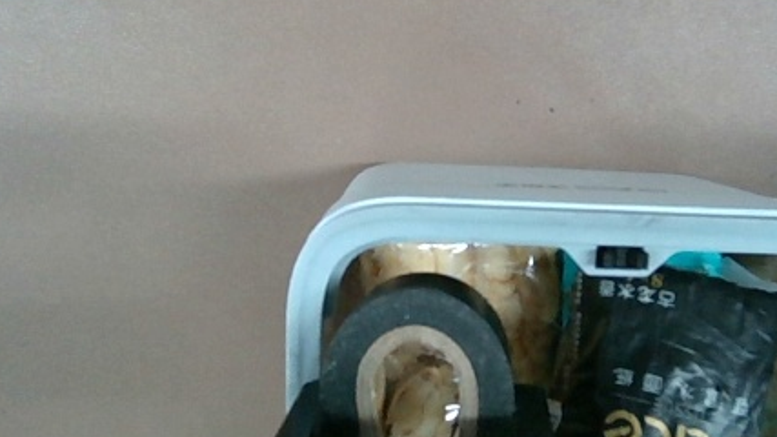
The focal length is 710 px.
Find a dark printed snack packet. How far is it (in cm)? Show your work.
Position in the image: (688, 343)
Edges: (596, 372), (768, 382)
Span in pixels = √((768 - 596)² + (382 - 372)²) = 172 px
True span ≈ 4.2 cm
Distance from the camera = focal length × true span / span in pixels = 710 × 4.2 / 172 = 17.3 cm
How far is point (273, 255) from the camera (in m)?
0.271
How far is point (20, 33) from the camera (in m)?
0.253
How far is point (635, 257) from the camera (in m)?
0.159
